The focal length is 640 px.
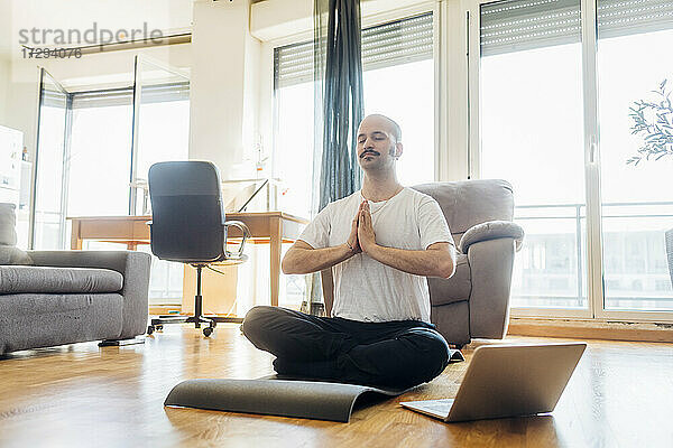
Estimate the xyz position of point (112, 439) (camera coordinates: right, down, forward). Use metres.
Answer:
(-0.45, 0.43, 1.28)

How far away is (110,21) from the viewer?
6.30 metres

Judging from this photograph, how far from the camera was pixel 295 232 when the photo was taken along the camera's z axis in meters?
4.49

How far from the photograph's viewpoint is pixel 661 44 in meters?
4.39

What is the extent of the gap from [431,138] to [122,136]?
368 cm

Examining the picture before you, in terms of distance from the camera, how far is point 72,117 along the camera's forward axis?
724 cm

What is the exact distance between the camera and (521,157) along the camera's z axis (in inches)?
187

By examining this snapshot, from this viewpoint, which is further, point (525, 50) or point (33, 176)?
point (33, 176)

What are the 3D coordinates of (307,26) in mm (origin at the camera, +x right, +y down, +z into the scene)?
(-246, -1703, 5527)

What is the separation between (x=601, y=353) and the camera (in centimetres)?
326

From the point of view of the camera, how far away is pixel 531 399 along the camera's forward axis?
1.55 m

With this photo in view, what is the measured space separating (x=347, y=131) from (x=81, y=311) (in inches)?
99.4

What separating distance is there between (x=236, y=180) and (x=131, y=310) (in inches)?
84.6

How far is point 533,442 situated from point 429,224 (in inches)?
37.5

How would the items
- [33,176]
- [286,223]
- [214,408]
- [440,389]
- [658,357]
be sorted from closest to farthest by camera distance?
[214,408] < [440,389] < [658,357] < [286,223] < [33,176]

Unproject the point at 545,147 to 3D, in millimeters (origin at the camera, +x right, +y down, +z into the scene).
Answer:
(1520, -558, 4668)

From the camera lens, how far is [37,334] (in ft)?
9.48

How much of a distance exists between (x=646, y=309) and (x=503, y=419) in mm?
3169

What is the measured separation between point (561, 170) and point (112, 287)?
314 centimetres

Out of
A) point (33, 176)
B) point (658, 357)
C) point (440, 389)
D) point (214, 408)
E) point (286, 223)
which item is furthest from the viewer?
point (33, 176)

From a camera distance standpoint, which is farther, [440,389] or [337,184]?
[337,184]

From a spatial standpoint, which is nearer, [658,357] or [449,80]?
[658,357]

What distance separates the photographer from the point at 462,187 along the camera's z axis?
4008 millimetres
